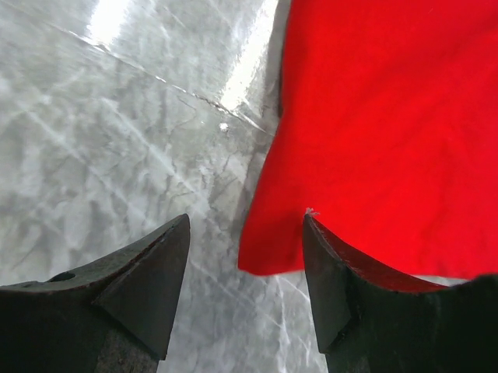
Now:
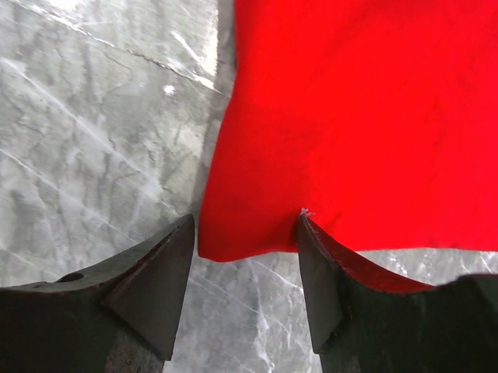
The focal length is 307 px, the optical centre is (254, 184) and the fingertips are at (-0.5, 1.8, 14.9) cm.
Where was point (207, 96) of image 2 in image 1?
[253, 133]
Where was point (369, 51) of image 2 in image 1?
[386, 102]
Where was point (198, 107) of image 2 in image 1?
[245, 141]
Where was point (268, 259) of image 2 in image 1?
[293, 277]
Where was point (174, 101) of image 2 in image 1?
[227, 136]
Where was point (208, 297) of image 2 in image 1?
[238, 308]
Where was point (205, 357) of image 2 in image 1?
[230, 367]
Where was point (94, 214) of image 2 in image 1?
[152, 224]
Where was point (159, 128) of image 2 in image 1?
[212, 157]
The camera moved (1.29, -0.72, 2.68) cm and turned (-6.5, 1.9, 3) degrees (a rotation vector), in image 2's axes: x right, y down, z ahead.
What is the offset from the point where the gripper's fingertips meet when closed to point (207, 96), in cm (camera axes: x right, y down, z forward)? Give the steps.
In image 1: (253, 133)
Lens distortion: small
Without the rotation = (253, 133) rotated by (6.5, -1.9, -3) degrees = (239, 97)
Parallax in x = 239 − 207 = 32 px
Pixels from centre = 239 − 254 = -15 px
Depth = (focal length × move right − pixels from centre × move ahead) / parallax = (307 × 1.29 − (-15) × 2.68) / 32 = (396.03 − (-40.2)) / 32 = 436.23 / 32 = 13.6 cm
Right of the camera = (x − centre x) × depth / focal length = (207 − 254) × 13.6 / 307 = -2.1 cm
Down from the camera = (y − centre y) × depth / focal length = (96 − 184) × 13.6 / 307 = -3.9 cm
From the fingertips = (right, down, depth) − fingertips = (-2.1, -3.9, 13.6) − (-0.5, 1.8, 14.9) = (-1.6, -5.7, -1.3) cm
Between the fingers? no
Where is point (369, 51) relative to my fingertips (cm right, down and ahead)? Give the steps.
In image 1: (386, 102)
Lens distortion: small
Without the rotation = (386, 102) rotated by (6.5, -1.9, -3) degrees = (373, 58)
Parallax in y = 58 − 51 = 7 px, too small to triangulate
Depth ≈ 14.5 cm
Right of the camera = (x − centre x) × depth / focal length = (369 − 254) × 14.5 / 307 = 5.4 cm
Down from the camera = (y − centre y) × depth / focal length = (51 − 184) × 14.5 / 307 = -6.3 cm
From the fingertips = (right, down, depth) − fingertips = (5.4, -6.3, 14.5) − (-0.5, 1.8, 14.9) = (5.9, -8.1, -0.4) cm
Between the fingers? no
